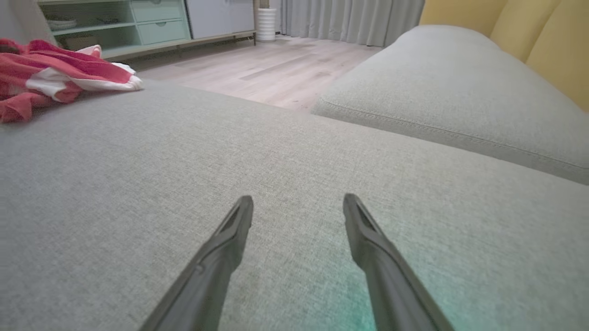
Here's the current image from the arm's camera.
distance from camera to the point at (290, 58) (metres)? roughly 2.27 m
What's the depth of the garment at pixel (55, 78) in this frame (metres)? roughly 0.26 m
what depth is the point at (210, 14) at
Use metres. roughly 2.07 m
So is the point at (282, 115) further from the camera than 0.56 m, would you say? nope
Which one's further back, the point at (202, 35) or the point at (265, 44)? the point at (265, 44)
